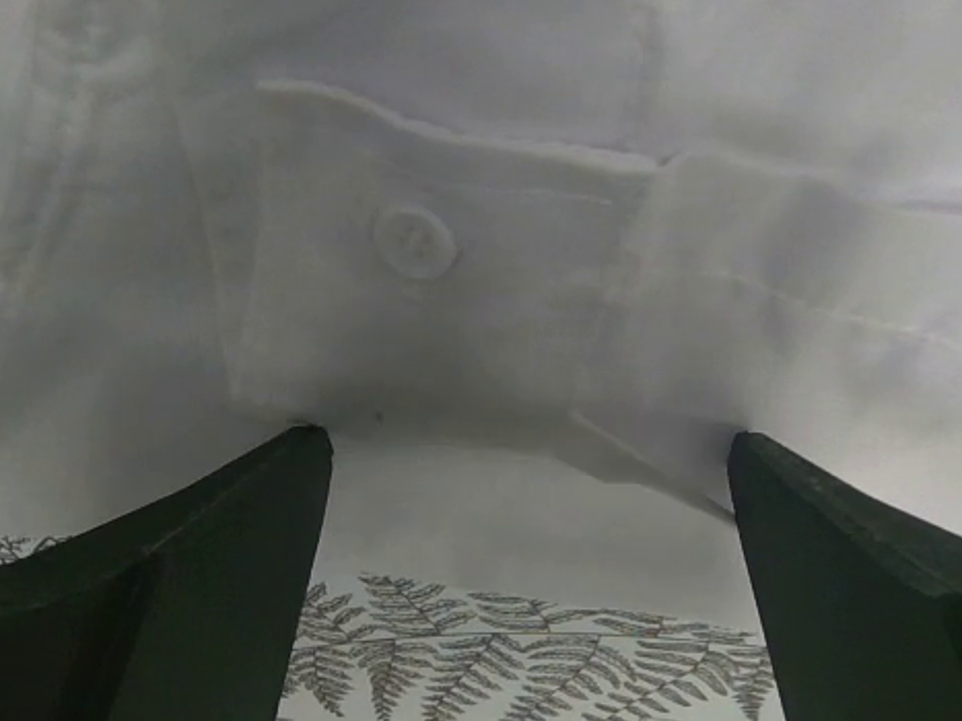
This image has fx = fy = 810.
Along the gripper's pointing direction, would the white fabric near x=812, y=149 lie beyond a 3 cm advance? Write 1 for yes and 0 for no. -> 0
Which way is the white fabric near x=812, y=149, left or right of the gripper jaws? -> right
